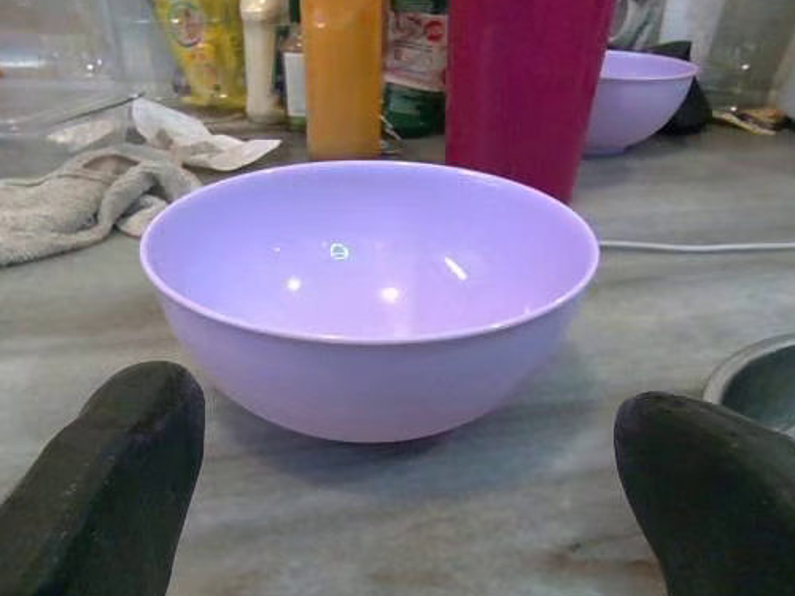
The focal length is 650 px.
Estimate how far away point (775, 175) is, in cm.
45.8
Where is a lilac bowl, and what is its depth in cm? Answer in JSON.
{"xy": [371, 293], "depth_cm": 24.7}
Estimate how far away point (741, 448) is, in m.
0.073
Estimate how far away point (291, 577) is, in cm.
16.6
